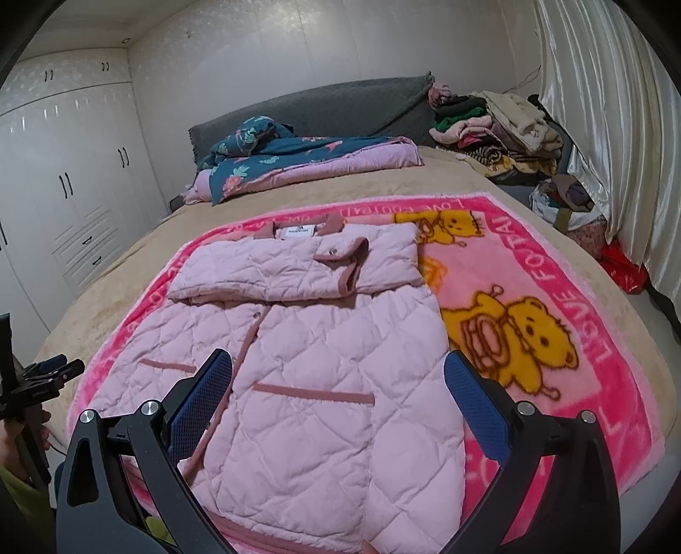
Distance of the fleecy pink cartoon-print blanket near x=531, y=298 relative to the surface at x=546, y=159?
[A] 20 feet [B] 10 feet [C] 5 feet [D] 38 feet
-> [C] 5 feet
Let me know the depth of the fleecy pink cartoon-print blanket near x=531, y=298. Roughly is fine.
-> 1 foot
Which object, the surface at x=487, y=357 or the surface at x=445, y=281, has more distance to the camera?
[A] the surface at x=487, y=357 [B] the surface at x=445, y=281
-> [B] the surface at x=445, y=281
